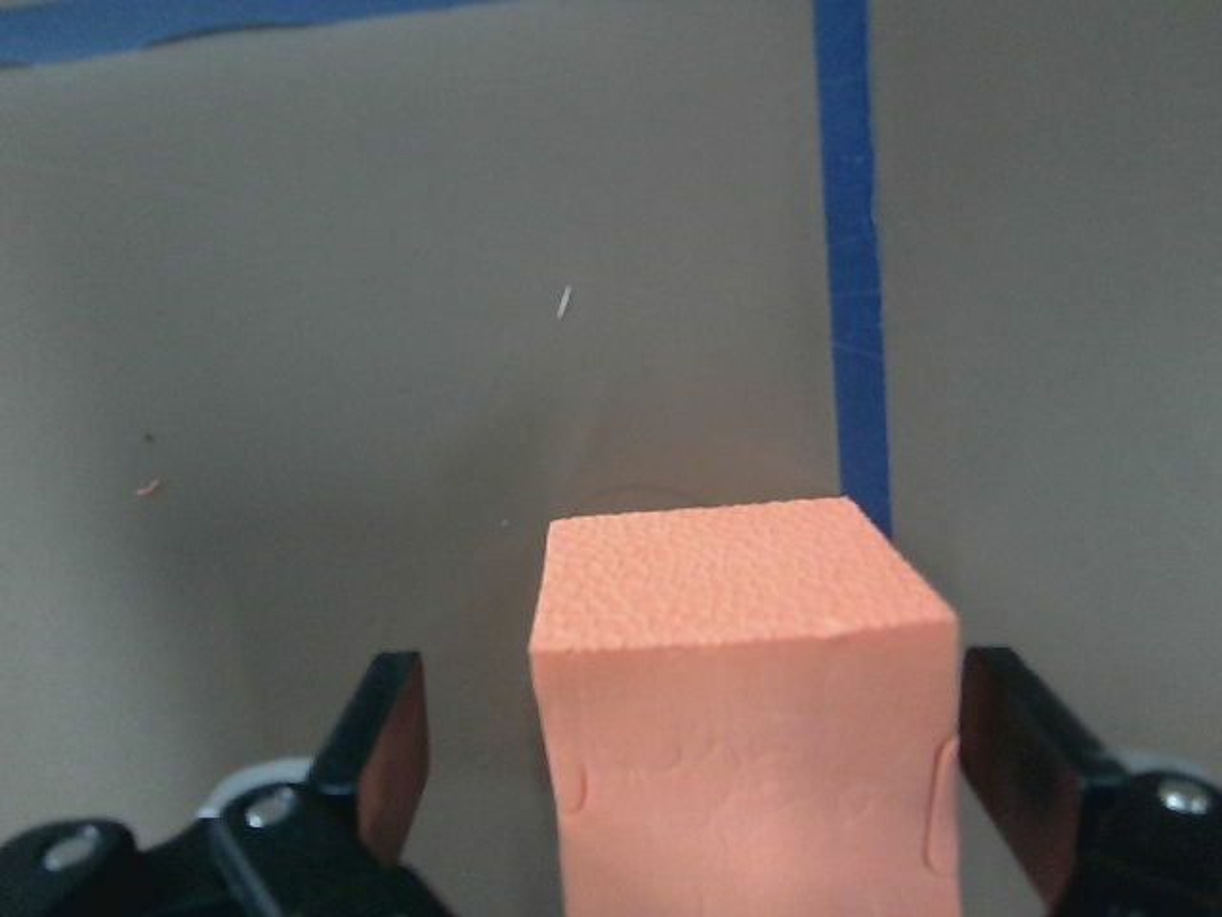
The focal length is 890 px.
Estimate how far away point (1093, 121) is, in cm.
16.3
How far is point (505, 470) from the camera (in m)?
0.174
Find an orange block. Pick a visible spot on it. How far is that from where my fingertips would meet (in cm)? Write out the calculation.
Where the fingertips would meet: pixel (690, 672), depth ≈ 15.9 cm
Orange block: pixel (745, 667), depth ≈ 12.0 cm
Forward = object depth - fingertip depth = 12.0 - 15.9 = -3.9 cm
Right of the fingertips ≈ 0.5 cm
Down from the fingertips ≈ -1.0 cm
Straight-line distance = √(forward² + right² + down²) = √((-3.9)² + 0.5² + (-1.0)²) = 4.1 cm
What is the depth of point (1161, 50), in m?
0.160
